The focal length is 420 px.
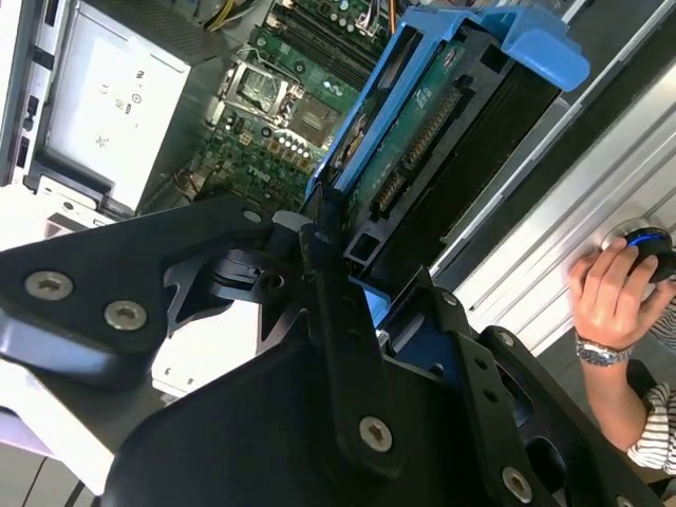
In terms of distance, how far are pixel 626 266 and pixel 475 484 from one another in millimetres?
503

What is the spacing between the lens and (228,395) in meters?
0.068

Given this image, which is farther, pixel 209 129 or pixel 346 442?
pixel 209 129

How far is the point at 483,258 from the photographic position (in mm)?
330

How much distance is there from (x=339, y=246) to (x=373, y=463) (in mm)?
69

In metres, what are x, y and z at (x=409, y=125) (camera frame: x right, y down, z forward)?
(0.022, -0.037, 0.124)

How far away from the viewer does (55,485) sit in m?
1.160

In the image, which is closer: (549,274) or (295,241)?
(295,241)

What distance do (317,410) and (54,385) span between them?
0.137ft

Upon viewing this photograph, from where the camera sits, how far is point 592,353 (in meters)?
0.568

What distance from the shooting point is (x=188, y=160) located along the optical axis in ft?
1.462

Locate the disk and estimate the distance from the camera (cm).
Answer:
[444,117], 11.3 cm

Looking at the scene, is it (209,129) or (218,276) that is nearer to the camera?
(218,276)

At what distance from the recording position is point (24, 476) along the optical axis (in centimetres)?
113.9

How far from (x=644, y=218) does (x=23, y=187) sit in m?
0.637

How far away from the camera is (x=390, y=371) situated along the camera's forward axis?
89mm

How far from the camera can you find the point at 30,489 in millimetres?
1129

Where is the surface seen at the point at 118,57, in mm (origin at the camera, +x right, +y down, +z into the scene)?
(-148, -131, 282)
